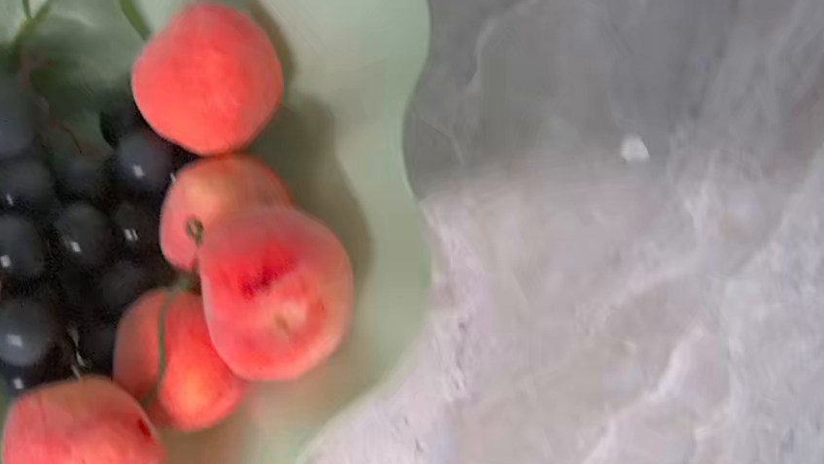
Operator: Which vertical edge of the picture, left or right, is furthest from the pinkish-red peach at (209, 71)?
Robot: right
Operator: If the pinkish-red peach is the target, which direction of camera turn would worsen the aim, left or right?
Robot: right
